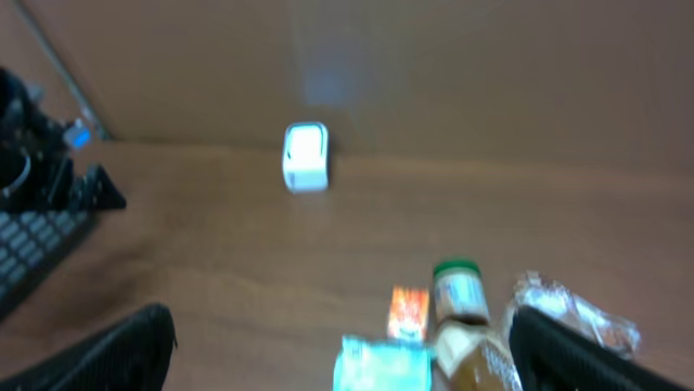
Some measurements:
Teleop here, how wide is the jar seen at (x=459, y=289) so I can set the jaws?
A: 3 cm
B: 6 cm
B

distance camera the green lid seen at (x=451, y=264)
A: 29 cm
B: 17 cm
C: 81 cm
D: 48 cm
D

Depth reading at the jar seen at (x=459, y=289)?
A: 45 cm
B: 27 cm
A

